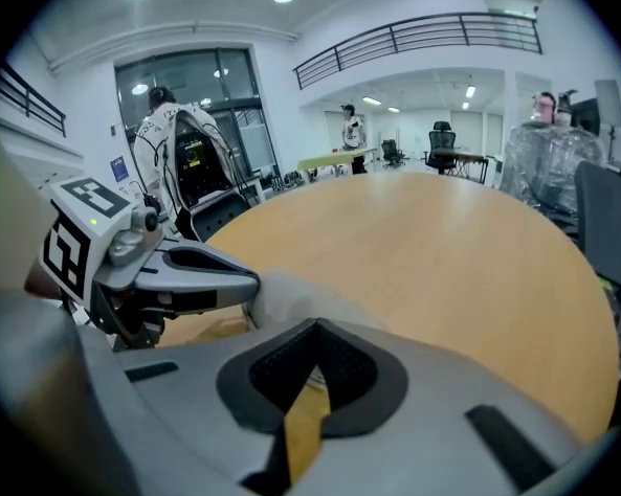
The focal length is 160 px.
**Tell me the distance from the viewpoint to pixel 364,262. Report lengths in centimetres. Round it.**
Approximately 23cm.

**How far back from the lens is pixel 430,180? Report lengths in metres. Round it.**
Approximately 0.49m.

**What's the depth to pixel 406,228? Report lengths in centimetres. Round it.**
Approximately 28cm.

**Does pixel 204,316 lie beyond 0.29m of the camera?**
No.

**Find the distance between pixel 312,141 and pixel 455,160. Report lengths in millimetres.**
Approximately 4218mm.

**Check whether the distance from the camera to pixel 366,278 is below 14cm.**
No.

